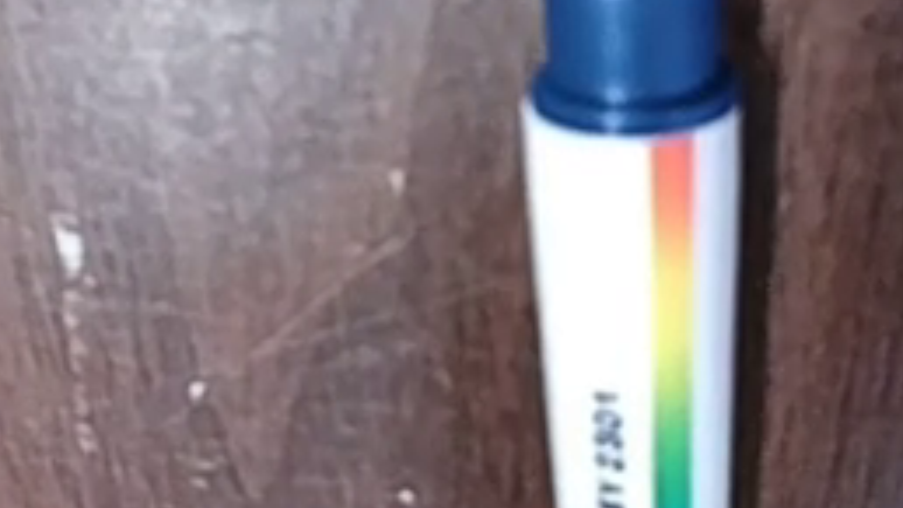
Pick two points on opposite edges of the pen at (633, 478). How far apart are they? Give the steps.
Physical size ≈ 1.1 cm
Endpoints: (554, 478), (729, 478)
Apparent size = 729 − 554 = 175 px
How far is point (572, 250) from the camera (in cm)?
6.2
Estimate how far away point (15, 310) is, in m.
0.073
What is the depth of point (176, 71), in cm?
6.6
